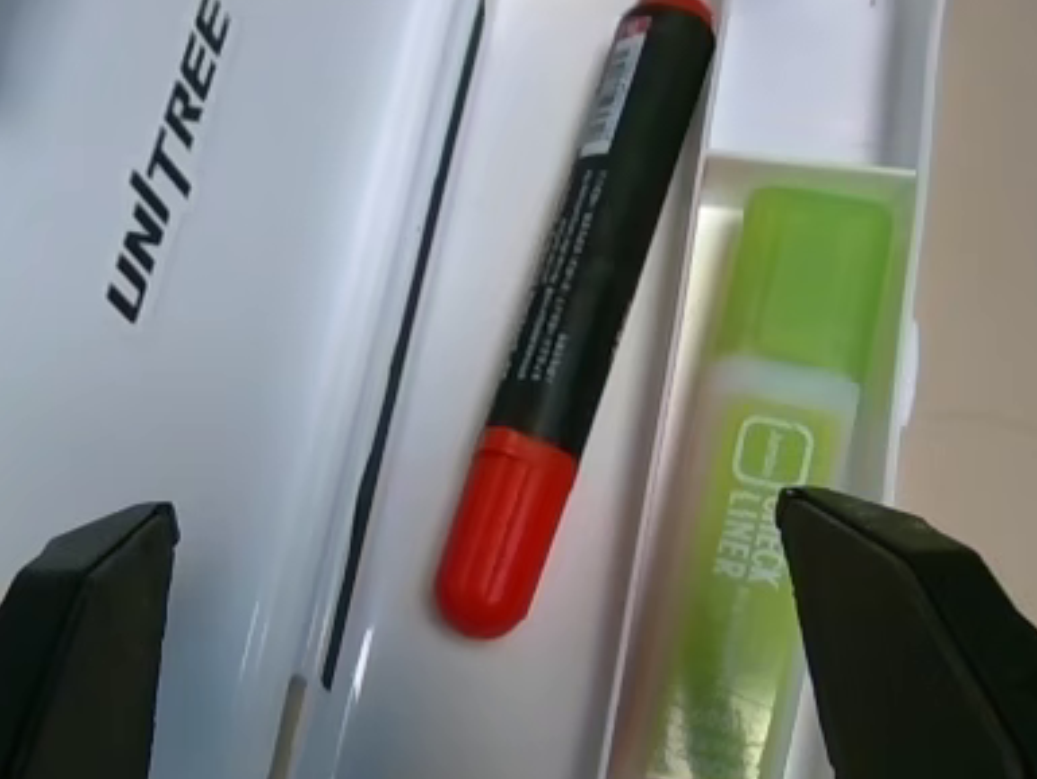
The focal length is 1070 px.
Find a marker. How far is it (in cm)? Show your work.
Pixel: (521, 475)
Endpoints: (529, 297), (621, 328)
Size in pixels = sqrt((621 - 529)**2 + (328 - 297)**2) = 97 px
Real size ~ 1.6 cm
Depth = focal length * real size / size in pixels = 1070 * 1.6 / 97 = 17.6 cm
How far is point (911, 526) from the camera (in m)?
0.104
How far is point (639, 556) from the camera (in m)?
0.165
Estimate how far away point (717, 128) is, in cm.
19.4
